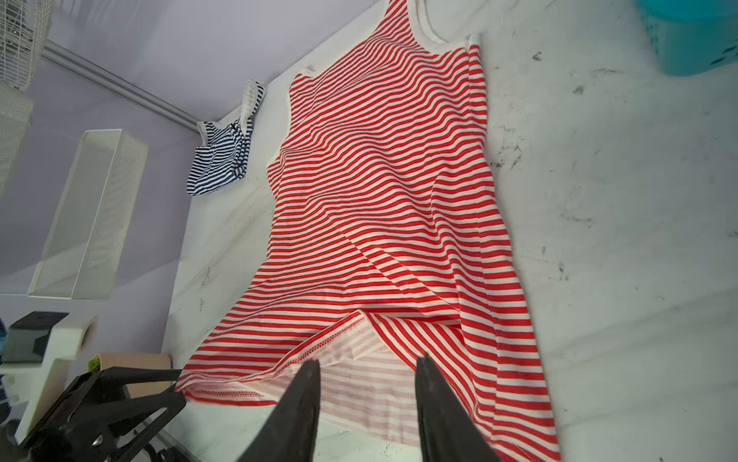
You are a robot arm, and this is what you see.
> Relative to my fingertips, how far to the side is the striped cloth at (x=385, y=280) in centimetres? No need to be exact.
2 right
> what is distance of the striped cloth at (x=385, y=280) to the camera
In centimetres, please. No need to be exact.
29
